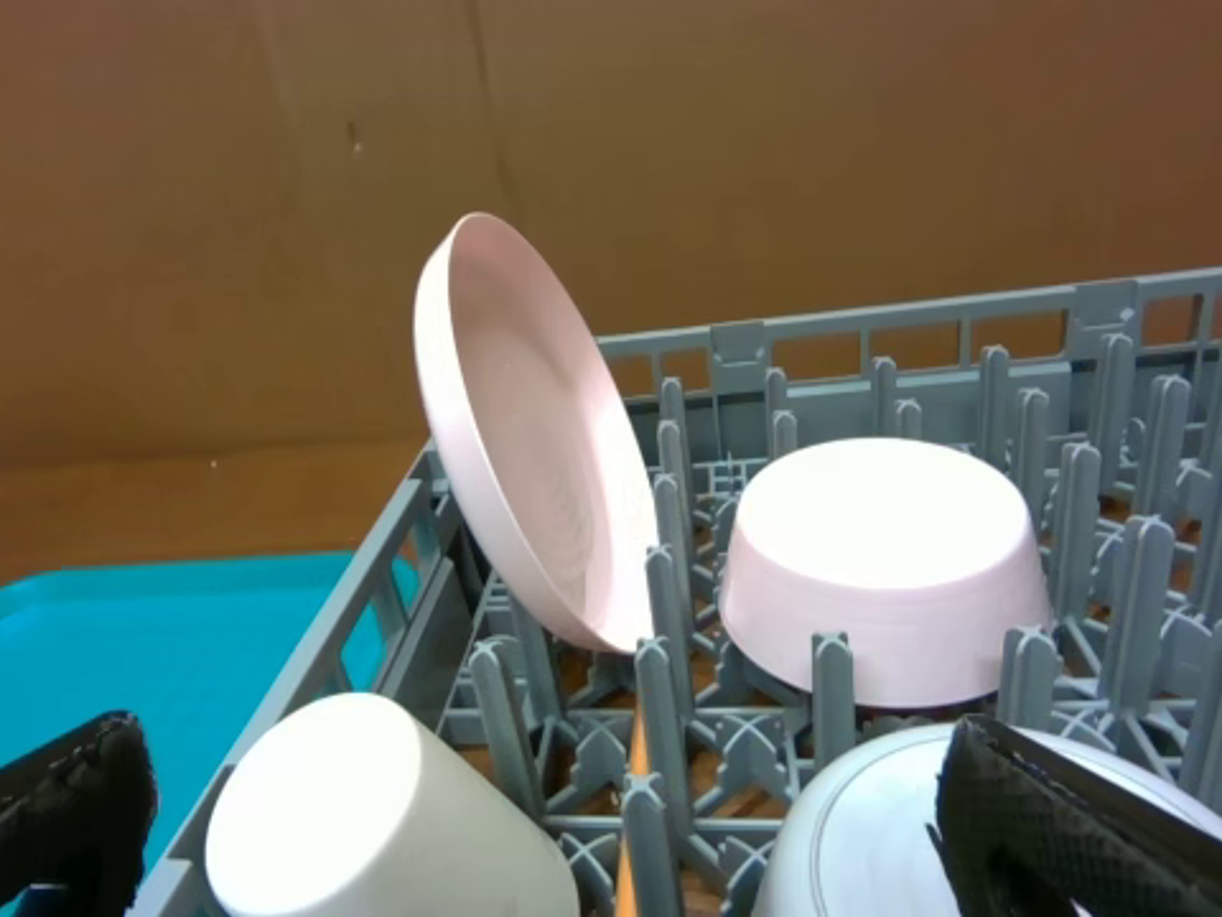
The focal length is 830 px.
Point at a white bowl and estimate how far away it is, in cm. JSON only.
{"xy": [882, 533], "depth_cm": 27.3}
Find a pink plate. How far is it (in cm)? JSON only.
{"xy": [525, 406], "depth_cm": 35.6}
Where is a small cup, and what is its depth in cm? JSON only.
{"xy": [360, 829], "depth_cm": 17.5}
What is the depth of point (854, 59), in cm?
49.9
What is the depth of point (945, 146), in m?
0.514
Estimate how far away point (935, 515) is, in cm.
27.6
